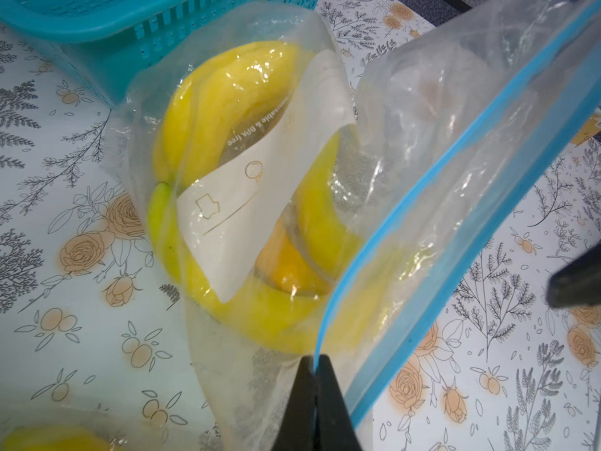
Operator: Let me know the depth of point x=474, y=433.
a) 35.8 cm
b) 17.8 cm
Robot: b
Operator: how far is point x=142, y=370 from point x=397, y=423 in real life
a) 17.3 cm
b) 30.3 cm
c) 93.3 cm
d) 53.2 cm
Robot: a
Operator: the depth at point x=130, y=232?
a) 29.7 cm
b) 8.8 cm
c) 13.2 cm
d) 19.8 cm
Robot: d
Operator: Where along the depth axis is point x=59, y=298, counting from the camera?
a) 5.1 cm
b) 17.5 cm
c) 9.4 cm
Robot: b
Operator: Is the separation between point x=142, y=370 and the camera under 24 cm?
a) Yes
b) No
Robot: a
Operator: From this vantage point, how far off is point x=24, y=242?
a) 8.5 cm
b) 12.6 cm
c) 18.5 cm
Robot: c
